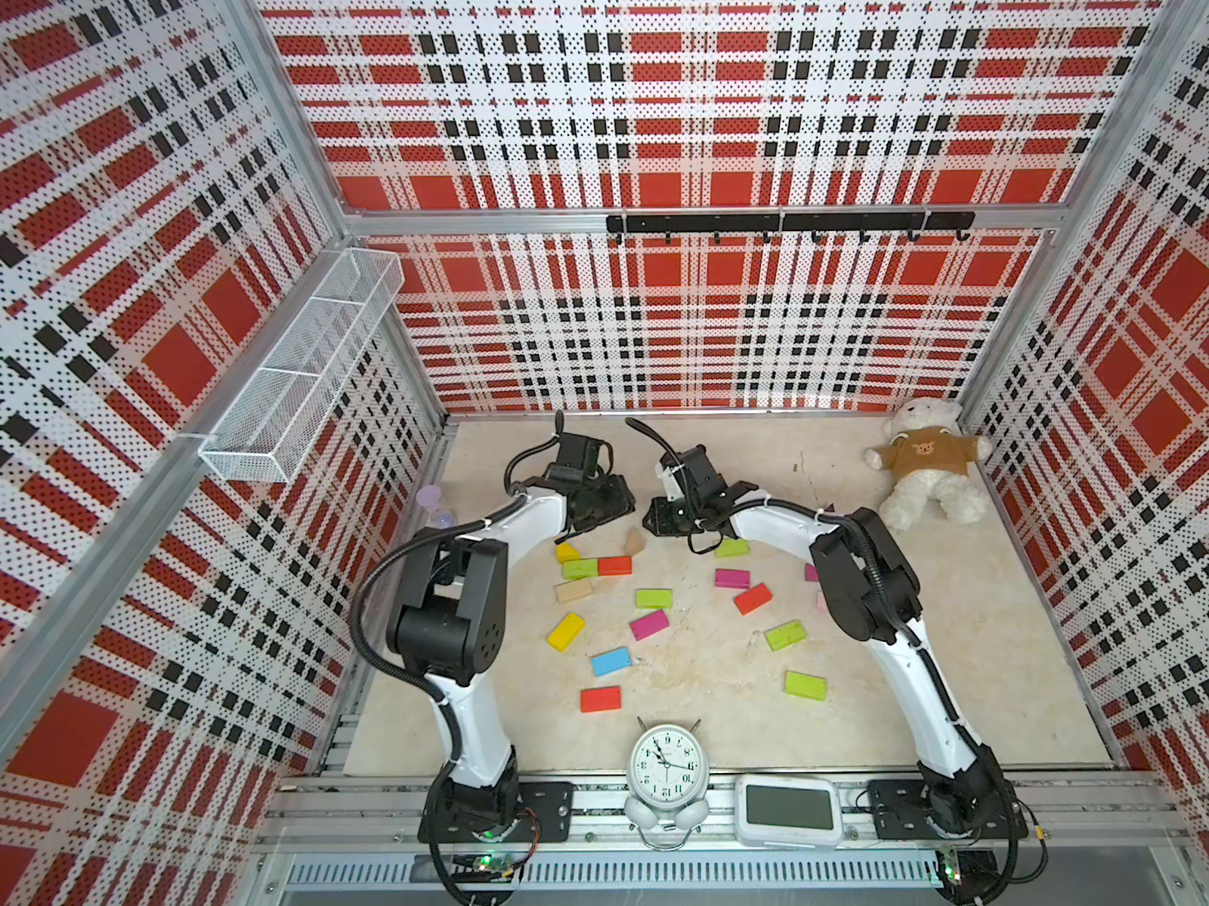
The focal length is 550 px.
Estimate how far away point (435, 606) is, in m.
0.51
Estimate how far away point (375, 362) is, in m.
1.05
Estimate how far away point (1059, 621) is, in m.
0.97
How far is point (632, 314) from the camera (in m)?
1.10
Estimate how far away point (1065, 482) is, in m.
0.95
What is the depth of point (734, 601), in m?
0.95
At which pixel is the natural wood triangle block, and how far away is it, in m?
(635, 540), 1.028 m
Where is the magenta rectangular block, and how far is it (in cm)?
(642, 628), 91.8 cm
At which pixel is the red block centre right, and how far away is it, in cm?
(750, 600), 95.3 cm
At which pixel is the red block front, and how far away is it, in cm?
(608, 699), 84.8 cm
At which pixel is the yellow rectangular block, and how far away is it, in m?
(566, 630), 0.914 m
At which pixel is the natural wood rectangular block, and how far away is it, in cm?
(564, 590), 95.9 cm
